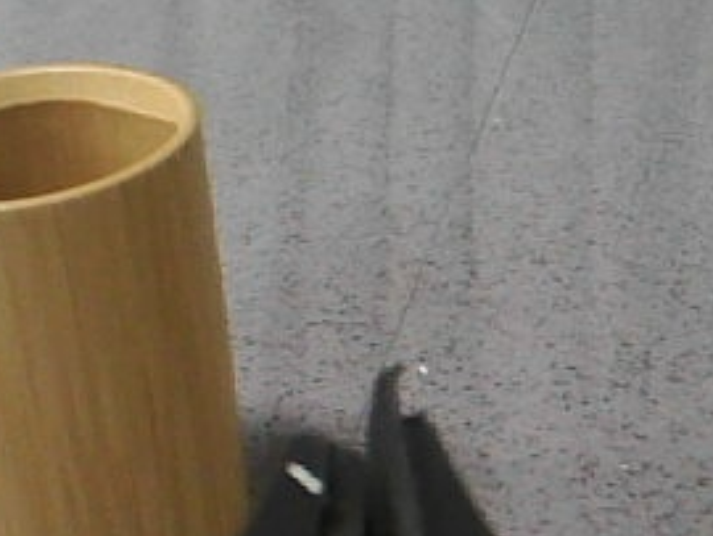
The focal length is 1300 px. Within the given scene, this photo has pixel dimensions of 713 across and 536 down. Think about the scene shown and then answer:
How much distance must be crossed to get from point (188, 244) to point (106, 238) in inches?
0.95

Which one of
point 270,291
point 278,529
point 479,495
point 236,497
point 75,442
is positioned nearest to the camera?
point 278,529

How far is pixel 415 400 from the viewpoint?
0.418m

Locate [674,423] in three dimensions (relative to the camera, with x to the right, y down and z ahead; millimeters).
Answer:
(96, 47, 399)

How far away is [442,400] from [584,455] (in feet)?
0.166

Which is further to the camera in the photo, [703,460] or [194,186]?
[703,460]

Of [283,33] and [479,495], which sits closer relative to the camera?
[479,495]

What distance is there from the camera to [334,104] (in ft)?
2.079

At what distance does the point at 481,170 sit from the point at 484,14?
0.201 m

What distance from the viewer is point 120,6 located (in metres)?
0.794

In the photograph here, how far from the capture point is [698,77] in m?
0.629

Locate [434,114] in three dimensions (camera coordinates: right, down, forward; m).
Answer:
(0.037, -0.073, 0.615)

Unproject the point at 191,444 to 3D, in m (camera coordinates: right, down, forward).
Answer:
(-0.039, 0.042, 0.312)

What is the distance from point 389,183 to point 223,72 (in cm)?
16.8

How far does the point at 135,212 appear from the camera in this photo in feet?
0.914

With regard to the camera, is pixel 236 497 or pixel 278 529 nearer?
pixel 278 529

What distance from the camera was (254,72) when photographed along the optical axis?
2.228 ft

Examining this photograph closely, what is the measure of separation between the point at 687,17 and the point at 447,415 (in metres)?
0.377

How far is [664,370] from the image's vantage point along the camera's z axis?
422 millimetres

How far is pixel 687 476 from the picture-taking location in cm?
37.7

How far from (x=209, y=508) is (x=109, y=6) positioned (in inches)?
20.92

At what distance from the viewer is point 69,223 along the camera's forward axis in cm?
27.1

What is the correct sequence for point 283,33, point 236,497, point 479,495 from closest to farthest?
point 236,497, point 479,495, point 283,33
